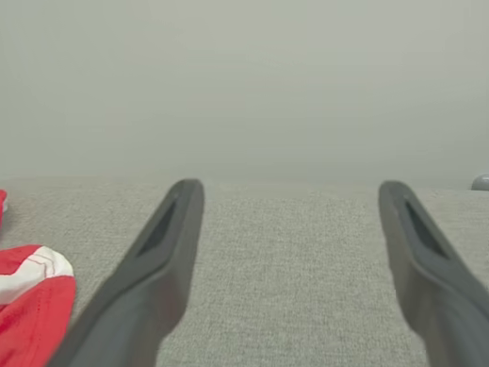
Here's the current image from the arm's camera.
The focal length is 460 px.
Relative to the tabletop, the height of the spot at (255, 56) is 6.0 centimeters.
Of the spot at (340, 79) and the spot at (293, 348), the spot at (293, 348) is lower.
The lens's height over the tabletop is 19.0 centimeters.
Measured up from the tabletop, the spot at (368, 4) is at 13.2 centimeters.
